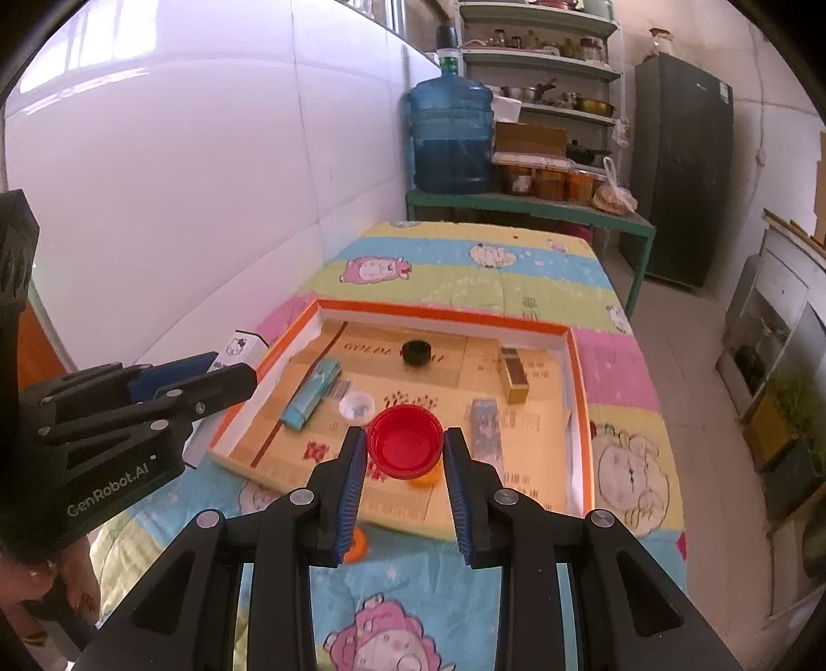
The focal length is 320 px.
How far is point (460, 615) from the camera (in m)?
0.147
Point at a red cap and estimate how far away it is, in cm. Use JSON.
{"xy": [406, 436], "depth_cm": 12.7}
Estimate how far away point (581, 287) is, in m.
0.441
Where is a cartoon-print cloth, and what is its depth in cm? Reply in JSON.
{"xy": [408, 606], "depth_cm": 15.4}
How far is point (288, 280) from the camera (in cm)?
46.8
